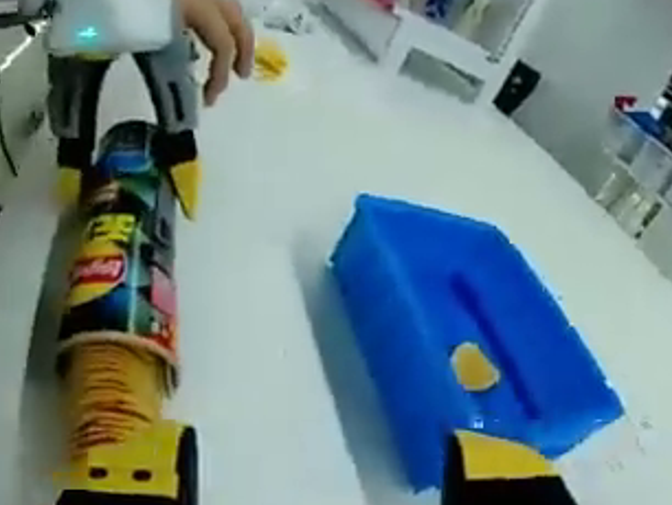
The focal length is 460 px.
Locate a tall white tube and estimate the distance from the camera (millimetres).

Not in view

Compute the depth of the can in camera coordinates.

224 mm

Does this frame include the blue box? True or false?

True

How far do you reckon the spot at pixel 181,198 is from the spot at pixel 449,38?

1063 mm

